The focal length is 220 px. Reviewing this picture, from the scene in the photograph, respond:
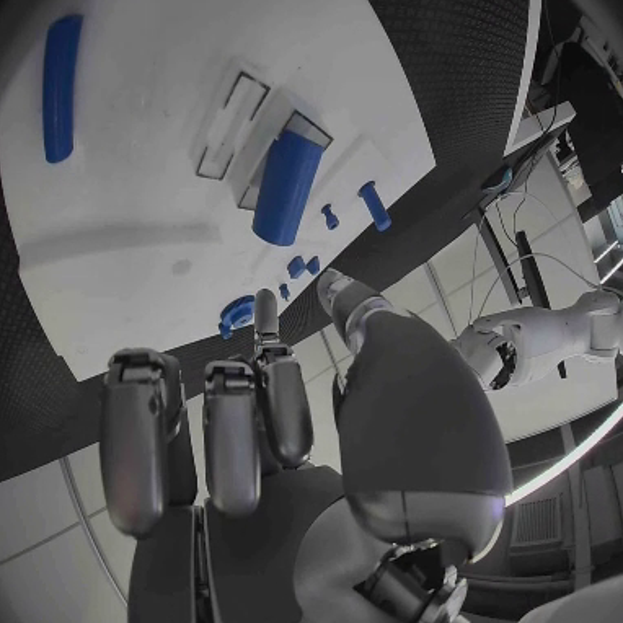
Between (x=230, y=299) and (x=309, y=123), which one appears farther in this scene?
(x=230, y=299)

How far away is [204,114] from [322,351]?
1515mm

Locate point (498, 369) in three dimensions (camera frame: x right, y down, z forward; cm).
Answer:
(27.5, 6.1, 24.6)

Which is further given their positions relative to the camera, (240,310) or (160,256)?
(240,310)

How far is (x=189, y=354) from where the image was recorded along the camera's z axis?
1.281 feet

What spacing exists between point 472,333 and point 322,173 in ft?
1.042

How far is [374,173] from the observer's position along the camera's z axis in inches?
8.49

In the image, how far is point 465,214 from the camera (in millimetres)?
660

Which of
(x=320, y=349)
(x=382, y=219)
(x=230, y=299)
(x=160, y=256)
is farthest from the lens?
(x=320, y=349)

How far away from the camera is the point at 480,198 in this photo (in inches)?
21.74

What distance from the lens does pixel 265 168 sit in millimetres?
131

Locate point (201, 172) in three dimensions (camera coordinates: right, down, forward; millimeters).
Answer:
(-65, -68, 113)

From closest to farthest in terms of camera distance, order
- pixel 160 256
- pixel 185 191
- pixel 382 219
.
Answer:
1. pixel 185 191
2. pixel 160 256
3. pixel 382 219

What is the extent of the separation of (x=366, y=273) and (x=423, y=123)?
0.442 metres

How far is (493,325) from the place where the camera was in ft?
0.942

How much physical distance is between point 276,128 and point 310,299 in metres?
0.451

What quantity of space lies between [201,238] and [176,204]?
0.037 meters

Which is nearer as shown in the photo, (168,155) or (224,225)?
(168,155)

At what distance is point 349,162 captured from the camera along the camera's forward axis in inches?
7.32

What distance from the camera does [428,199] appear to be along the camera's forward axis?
14.68 inches

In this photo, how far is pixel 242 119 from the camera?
100mm

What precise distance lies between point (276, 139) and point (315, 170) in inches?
1.15

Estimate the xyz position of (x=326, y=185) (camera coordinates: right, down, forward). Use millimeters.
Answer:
(14, -97, 198)
